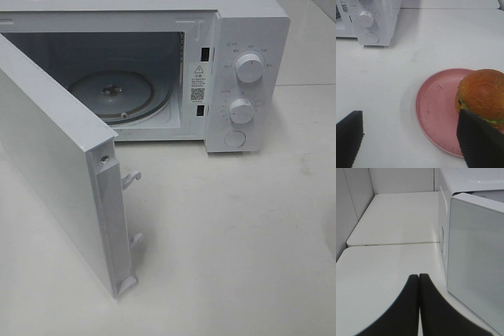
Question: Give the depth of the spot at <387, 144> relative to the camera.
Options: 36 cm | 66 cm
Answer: 36 cm

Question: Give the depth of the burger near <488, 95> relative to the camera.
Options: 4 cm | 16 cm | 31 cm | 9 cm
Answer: 31 cm

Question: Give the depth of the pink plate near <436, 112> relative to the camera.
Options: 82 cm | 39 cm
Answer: 39 cm

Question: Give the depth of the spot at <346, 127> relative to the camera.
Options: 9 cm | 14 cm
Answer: 9 cm

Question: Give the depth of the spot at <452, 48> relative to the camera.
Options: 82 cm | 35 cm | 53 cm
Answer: 53 cm

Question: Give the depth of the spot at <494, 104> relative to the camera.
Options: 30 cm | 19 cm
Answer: 30 cm

